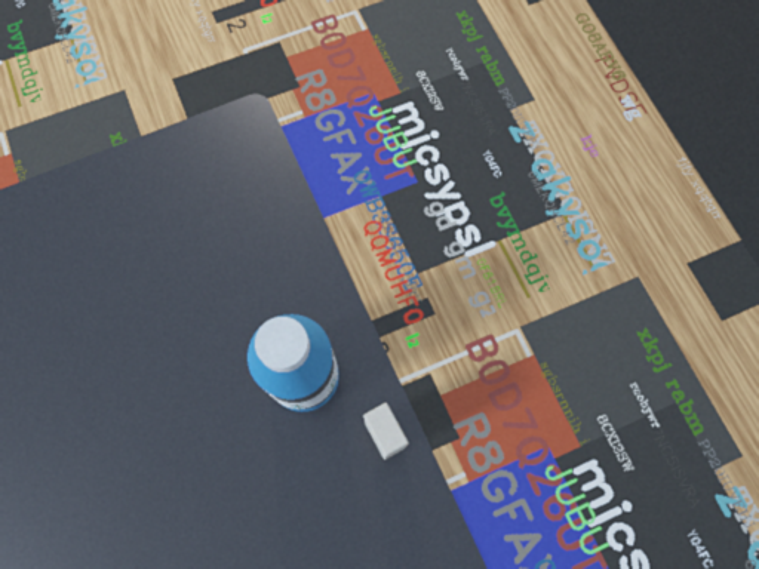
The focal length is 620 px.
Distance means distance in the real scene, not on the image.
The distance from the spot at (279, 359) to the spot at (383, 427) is 8.7 centimeters.
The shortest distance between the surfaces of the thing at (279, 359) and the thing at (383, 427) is 3.2 centimeters.
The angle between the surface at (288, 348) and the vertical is 90 deg.
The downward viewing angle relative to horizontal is 72 deg.
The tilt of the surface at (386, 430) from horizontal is 0 deg.
